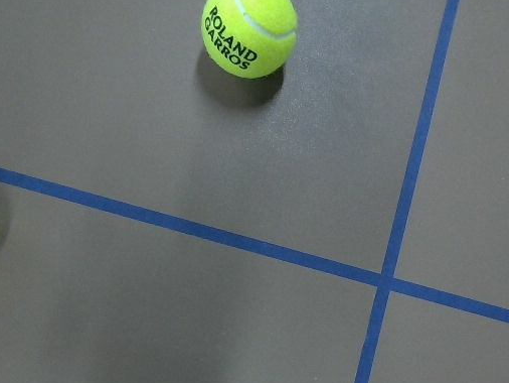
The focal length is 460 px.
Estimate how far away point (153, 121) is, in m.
0.357
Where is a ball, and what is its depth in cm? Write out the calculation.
Pixel: (248, 23)
Edges: (201, 28), (296, 28)
Span in pixels = 296 − 201 = 95 px
Real span ≈ 6.5 cm
Distance from the camera = focal length × real span / span in pixels = 460 × 6.5 / 95 = 31.5 cm
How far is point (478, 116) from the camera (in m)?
0.374
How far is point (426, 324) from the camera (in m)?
0.353
